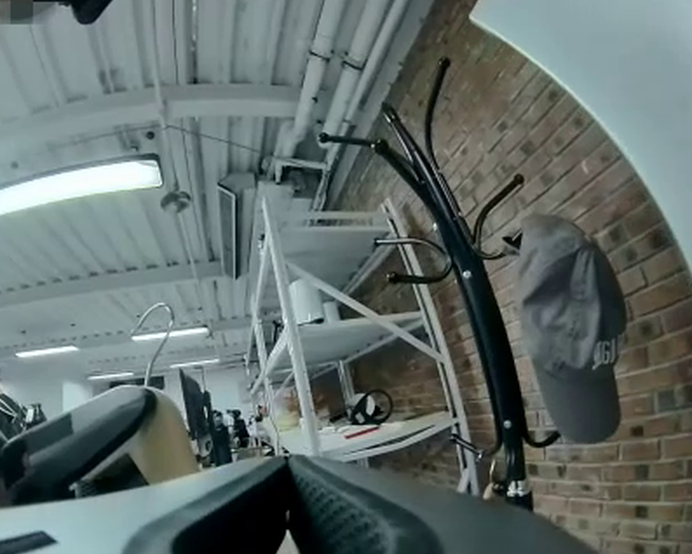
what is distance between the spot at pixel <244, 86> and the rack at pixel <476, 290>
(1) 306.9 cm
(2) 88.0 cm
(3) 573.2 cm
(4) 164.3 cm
(4)
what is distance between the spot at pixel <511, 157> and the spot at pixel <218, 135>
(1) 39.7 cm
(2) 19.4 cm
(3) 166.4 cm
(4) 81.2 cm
(3)
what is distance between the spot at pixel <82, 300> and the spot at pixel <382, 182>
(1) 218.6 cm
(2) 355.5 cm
(2)
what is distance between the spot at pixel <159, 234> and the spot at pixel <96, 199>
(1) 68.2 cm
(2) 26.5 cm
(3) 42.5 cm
(1)
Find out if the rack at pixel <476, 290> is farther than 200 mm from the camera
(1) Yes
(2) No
(1)
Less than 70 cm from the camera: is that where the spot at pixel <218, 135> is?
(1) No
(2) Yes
(1)
